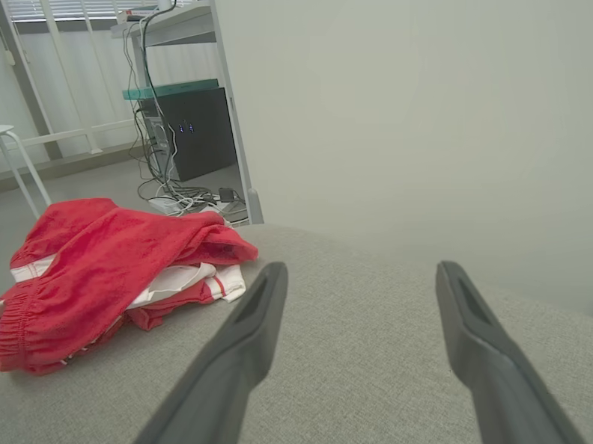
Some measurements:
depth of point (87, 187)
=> 252.2 cm.
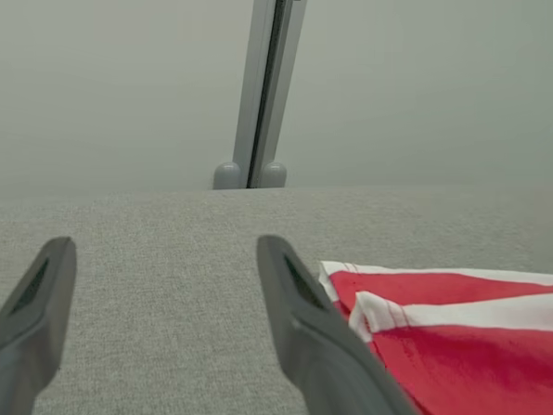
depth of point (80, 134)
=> 59.3 cm.
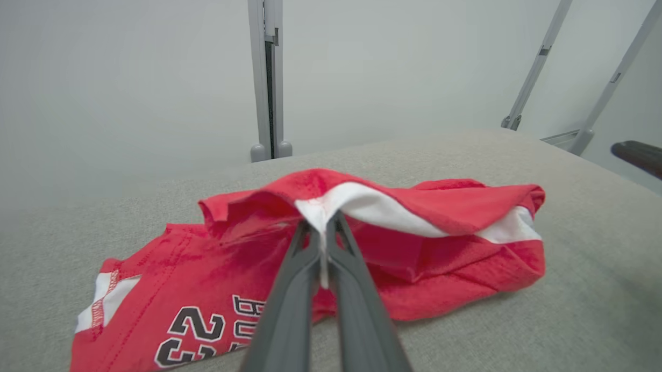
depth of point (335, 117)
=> 75.3 cm.
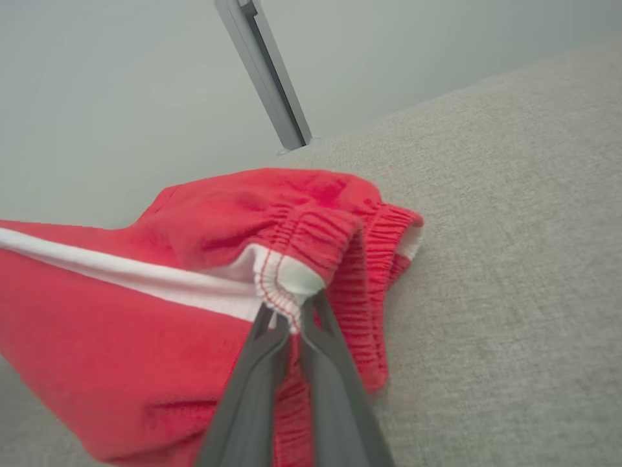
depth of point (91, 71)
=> 59.2 cm.
